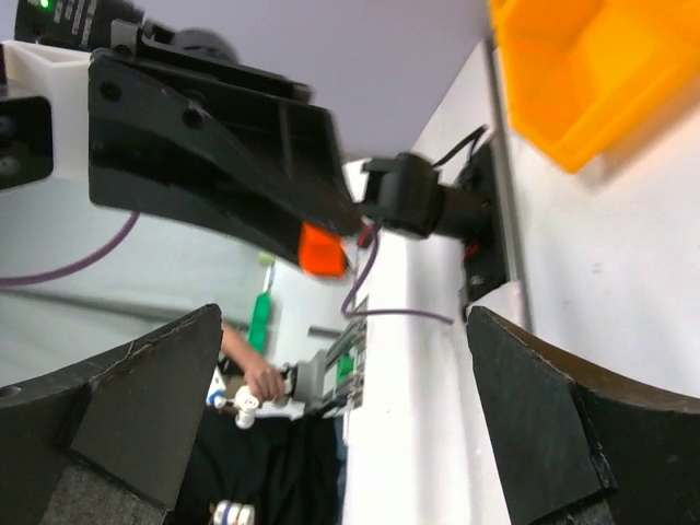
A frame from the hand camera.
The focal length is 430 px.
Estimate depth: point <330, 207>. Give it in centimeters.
about 17.1 centimeters

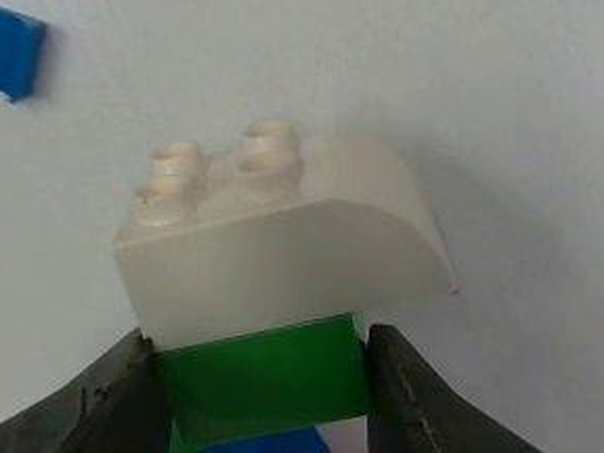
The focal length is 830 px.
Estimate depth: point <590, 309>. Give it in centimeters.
about 17.1 centimeters

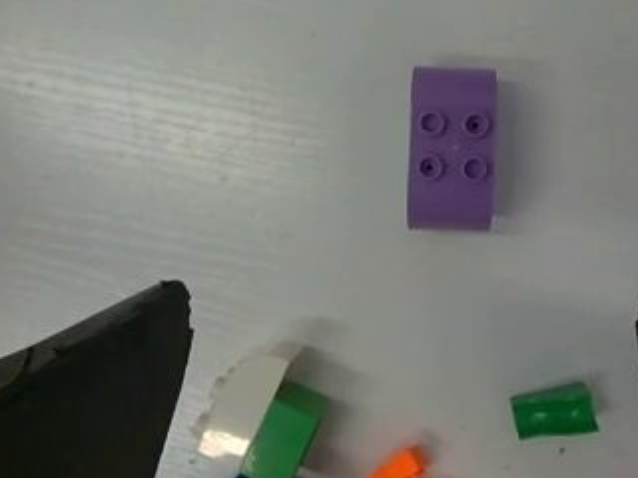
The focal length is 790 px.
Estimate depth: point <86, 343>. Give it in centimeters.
about 11.7 centimeters

